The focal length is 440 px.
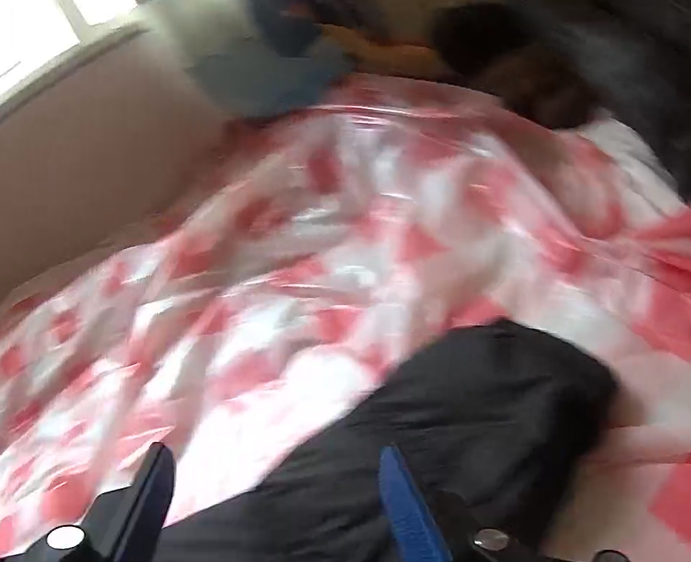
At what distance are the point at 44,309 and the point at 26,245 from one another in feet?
1.090

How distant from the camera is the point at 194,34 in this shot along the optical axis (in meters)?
0.672

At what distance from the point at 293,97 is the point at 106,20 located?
413 millimetres

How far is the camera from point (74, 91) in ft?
2.259

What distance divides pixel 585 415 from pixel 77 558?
8.47 inches

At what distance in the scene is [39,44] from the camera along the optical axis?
0.641 m

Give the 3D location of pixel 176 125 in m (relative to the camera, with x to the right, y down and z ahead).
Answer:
(-0.322, -0.319, 0.809)

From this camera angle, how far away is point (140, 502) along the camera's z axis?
71 mm

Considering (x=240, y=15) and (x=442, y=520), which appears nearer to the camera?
(x=442, y=520)

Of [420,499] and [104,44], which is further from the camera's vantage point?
[104,44]

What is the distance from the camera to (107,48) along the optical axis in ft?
2.254

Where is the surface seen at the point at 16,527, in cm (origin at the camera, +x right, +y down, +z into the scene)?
(-25.0, 18.5, 23.4)

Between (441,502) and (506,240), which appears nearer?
(441,502)

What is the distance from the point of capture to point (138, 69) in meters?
0.735

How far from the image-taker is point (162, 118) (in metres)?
0.791

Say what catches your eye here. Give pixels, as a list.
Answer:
- jacket (420, 447)

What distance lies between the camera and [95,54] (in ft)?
2.237

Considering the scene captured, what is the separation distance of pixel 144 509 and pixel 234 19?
823mm
